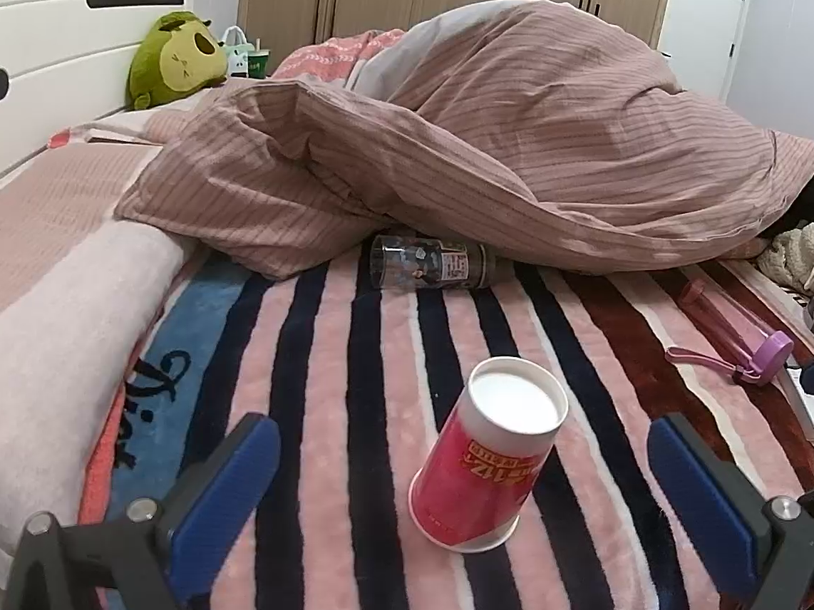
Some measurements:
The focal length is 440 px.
**Would choosing the bottle seen at x=412, y=264 be an error if the request was for whichever of the bottle seen at x=412, y=264 and the green plush toy is further left in the image?**
Yes.

**Leaving out the nearer of the bottle seen at x=412, y=264 and the green plush toy to the camera, is the green plush toy the one left?**
Yes.

**Would a stick that only spans the distance from the camera to the bottle seen at x=412, y=264 be long enough to touch the green plush toy from the camera?**
No.

**Is pulling the green plush toy to the right in the photo a way to move it away from the bottle seen at x=412, y=264?**
No.

**To drag a selection box from the center of the green plush toy to the center of the bottle seen at x=412, y=264 in top-origin pixel coordinates, would the y displacement be negative or positive?**
Positive.

